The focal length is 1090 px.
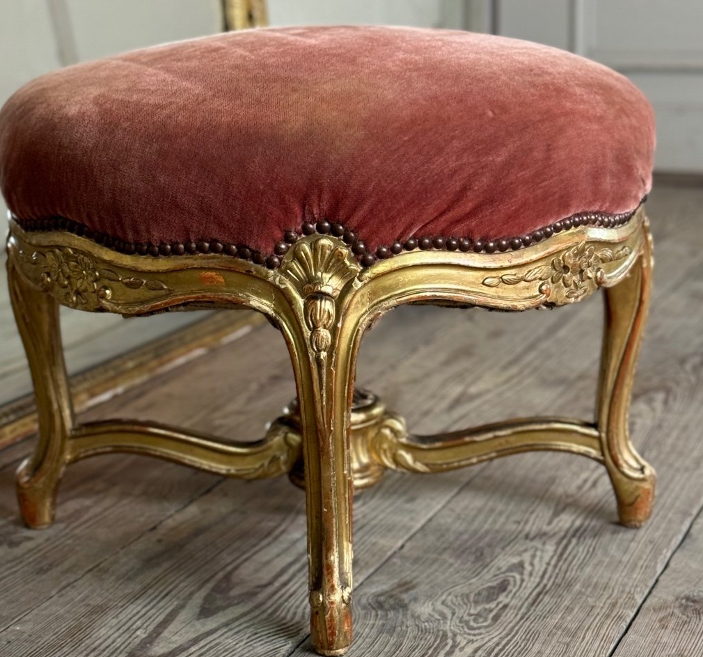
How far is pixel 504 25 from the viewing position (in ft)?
8.78

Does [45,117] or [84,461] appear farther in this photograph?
[84,461]

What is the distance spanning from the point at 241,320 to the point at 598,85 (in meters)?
0.99

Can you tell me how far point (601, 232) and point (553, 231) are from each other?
57 mm

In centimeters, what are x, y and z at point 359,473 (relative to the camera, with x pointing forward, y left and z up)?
(111, -1, -15)

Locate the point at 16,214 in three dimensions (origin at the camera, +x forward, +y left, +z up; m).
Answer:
(0.98, 0.30, 0.10)

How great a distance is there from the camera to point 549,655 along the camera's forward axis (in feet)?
3.06

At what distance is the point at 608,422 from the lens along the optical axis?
112 centimetres

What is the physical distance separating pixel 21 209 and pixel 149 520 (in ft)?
1.31

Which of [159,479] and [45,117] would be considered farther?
[159,479]

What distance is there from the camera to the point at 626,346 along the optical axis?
1.09m

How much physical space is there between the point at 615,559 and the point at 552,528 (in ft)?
0.29

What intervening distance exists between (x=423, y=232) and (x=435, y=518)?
1.41 feet

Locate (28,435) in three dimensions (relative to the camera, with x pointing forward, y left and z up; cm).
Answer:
(144, 42, -14)

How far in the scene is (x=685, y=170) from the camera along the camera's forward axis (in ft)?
8.78

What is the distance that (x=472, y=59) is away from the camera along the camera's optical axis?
3.03ft

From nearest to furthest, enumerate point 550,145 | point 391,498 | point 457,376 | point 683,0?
point 550,145 → point 391,498 → point 457,376 → point 683,0

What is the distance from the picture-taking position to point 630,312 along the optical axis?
42.4 inches

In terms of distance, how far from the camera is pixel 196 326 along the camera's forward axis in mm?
1730

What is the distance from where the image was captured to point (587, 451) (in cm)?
112

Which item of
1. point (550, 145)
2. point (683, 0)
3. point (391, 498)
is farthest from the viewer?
point (683, 0)

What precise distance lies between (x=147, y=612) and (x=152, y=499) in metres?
0.24

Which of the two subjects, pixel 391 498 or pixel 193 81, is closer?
pixel 193 81
